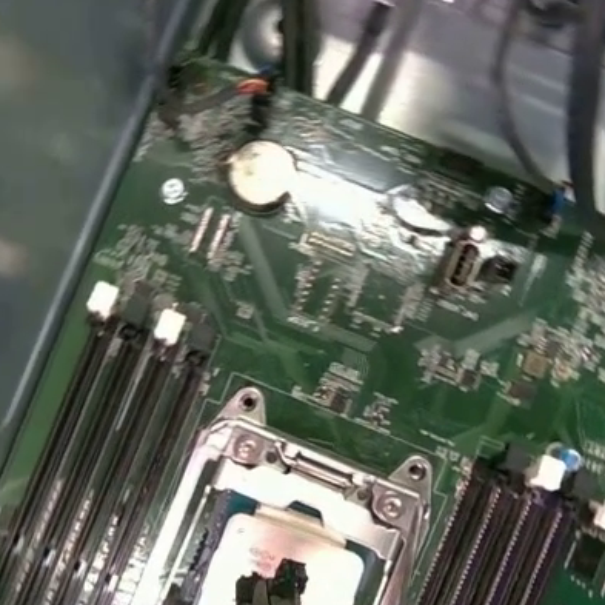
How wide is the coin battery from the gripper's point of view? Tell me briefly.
It's about 0.8 in across.
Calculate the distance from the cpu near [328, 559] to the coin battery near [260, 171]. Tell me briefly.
~4.7 in
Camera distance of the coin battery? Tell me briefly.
Approximately 7.4 in.
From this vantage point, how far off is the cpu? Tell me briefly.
Roughly 7.1 in.
